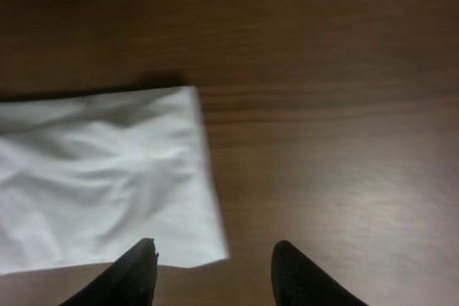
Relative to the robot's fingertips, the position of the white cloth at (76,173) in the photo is higher.
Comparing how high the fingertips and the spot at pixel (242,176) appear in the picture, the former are lower.
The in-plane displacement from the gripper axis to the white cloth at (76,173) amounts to 11.7cm to the left and 4.3cm down.
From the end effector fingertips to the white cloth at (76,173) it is 18.2cm.
